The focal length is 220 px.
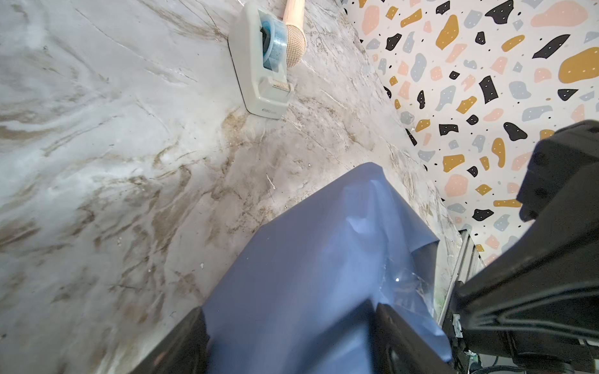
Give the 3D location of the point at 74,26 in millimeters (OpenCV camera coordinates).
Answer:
(-186, -124, 179)

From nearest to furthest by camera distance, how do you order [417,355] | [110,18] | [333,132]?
[417,355]
[110,18]
[333,132]

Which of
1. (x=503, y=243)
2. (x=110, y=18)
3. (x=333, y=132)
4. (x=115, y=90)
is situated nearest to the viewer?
(x=115, y=90)

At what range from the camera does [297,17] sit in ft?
1.162

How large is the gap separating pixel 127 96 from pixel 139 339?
179 millimetres

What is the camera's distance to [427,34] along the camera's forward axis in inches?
22.73

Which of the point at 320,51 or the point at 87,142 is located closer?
the point at 87,142

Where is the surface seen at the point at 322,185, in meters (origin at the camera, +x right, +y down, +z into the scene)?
(0.031, -0.001, 0.303)

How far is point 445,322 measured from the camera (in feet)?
1.224

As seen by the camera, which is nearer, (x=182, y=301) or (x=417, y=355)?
(x=417, y=355)

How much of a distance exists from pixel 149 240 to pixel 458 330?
481 millimetres

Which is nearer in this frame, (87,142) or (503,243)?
(87,142)

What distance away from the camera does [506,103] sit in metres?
0.520

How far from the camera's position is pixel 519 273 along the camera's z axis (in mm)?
91

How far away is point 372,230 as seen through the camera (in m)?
0.105

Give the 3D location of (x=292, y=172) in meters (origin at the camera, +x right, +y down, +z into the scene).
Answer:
(-0.009, -0.016, 0.275)

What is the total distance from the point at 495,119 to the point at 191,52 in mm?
653

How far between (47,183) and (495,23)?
766 millimetres

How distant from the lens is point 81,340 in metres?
0.118

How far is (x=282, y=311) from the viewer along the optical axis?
77 mm

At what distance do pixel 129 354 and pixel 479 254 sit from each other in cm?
79.0

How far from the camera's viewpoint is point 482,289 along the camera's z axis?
0.094 meters

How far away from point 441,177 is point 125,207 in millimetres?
716
